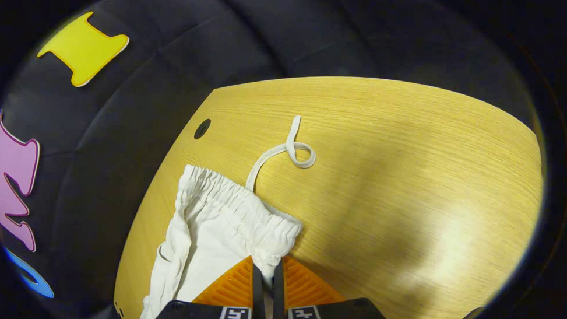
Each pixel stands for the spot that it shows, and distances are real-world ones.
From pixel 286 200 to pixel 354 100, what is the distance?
139 mm

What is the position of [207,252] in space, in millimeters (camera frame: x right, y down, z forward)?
(-76, 106, 157)

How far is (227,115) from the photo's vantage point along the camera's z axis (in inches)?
13.13

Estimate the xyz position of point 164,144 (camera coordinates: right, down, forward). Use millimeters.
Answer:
(-321, -53, 437)

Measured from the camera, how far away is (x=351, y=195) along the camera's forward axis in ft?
0.44

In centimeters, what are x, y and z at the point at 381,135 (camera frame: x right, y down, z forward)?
(8.6, -2.6, 14.8)

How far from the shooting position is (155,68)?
33.4 centimetres

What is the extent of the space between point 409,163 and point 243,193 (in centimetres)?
14.9

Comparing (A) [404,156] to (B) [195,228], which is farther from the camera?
(B) [195,228]

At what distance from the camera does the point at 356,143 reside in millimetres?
158

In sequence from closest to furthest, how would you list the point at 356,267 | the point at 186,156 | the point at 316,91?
the point at 356,267 → the point at 316,91 → the point at 186,156

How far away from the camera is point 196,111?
1.590ft

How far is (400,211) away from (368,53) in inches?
19.26

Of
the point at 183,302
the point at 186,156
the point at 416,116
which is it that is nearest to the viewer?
the point at 183,302

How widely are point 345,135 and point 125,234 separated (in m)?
0.63

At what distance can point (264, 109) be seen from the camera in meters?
0.27

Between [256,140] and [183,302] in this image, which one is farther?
[256,140]

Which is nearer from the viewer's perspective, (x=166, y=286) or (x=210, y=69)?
(x=166, y=286)

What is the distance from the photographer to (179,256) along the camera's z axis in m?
0.16

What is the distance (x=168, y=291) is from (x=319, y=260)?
198mm

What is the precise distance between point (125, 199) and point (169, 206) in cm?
24.5

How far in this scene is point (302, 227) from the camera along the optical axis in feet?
0.43

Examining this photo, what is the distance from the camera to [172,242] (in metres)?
0.17
